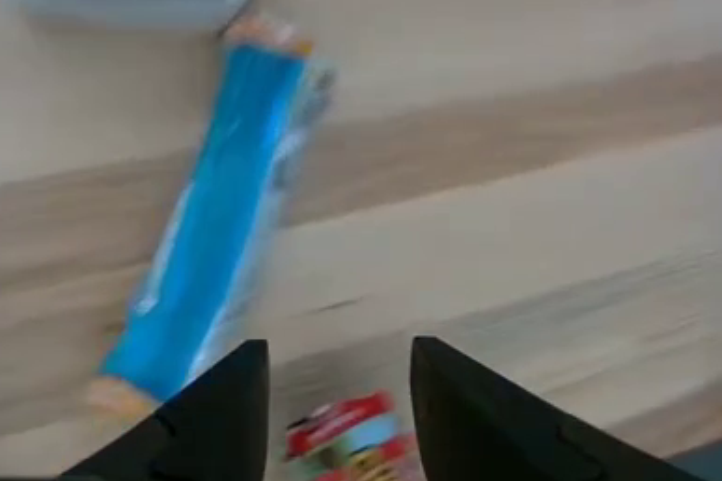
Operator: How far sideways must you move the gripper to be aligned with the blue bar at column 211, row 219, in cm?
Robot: left 3.5 centimeters
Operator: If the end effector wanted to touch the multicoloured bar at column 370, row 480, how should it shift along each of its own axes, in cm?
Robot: right 1.6 centimeters, then down 7.9 centimeters, then forward 6.5 centimeters
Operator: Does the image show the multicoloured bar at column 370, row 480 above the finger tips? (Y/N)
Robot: N
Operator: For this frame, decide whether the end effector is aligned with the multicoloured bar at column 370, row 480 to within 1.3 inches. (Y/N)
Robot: N
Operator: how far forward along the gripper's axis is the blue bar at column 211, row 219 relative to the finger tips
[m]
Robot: 0.089 meters
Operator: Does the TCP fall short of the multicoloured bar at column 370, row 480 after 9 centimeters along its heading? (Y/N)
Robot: N
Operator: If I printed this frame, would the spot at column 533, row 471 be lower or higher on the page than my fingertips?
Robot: lower
